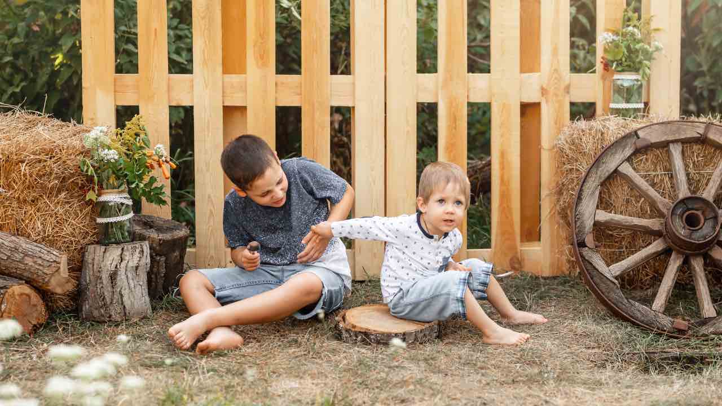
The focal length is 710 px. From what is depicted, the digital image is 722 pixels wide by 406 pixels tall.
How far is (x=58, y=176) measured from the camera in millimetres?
3133

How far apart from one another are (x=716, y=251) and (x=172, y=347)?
2383 millimetres

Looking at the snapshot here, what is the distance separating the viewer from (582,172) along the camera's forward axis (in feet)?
11.6

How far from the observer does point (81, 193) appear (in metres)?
3.23

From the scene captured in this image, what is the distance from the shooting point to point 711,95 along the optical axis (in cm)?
568

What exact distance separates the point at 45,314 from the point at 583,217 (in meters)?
2.45

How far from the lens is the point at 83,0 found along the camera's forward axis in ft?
12.4

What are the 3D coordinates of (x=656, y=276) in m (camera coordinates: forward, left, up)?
(3.52, -1.47, -0.37)

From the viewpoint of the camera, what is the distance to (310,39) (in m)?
3.89

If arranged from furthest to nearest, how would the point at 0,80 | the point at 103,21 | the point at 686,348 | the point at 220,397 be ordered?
the point at 0,80 > the point at 103,21 > the point at 686,348 > the point at 220,397

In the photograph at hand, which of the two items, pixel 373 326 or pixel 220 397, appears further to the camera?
pixel 373 326

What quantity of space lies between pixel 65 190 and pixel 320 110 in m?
1.40

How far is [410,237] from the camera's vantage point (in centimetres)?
309

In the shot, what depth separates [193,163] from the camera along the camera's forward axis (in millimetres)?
5562

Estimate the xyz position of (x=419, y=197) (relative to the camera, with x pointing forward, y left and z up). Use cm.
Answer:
(308, -25, 3)

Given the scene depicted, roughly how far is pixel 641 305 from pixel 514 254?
1.01 m

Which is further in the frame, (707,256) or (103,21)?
(103,21)

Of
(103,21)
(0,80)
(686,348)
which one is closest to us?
(686,348)

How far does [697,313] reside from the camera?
3293mm

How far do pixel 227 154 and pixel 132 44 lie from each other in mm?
2033

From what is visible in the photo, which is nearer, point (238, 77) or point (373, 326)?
point (373, 326)

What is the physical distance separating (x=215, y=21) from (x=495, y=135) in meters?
1.66

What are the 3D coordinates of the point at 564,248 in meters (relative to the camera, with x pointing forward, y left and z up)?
(3.88, -1.12, -0.25)
